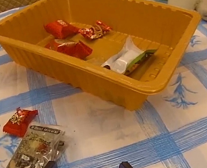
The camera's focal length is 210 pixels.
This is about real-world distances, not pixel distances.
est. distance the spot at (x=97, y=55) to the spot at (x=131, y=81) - 15.9 centimeters
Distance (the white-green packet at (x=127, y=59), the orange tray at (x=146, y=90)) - 11.3 centimeters
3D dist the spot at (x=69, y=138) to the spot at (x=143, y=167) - 8.3 centimeters
